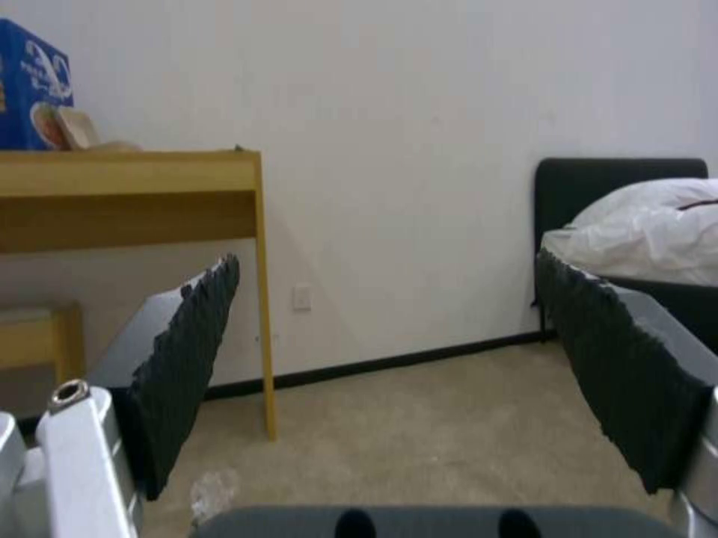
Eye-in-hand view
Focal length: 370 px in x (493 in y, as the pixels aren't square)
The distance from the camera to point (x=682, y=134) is 242 centimeters.
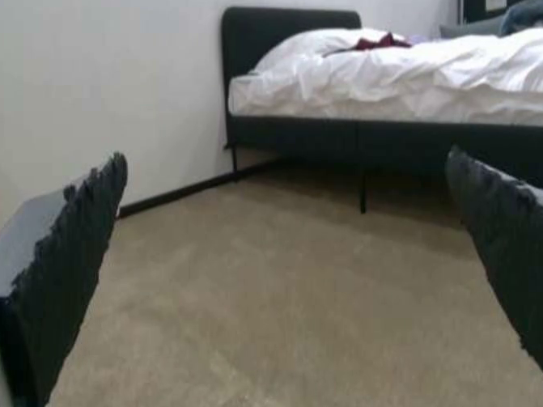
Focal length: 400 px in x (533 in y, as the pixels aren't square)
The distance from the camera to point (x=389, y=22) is 350 centimeters.
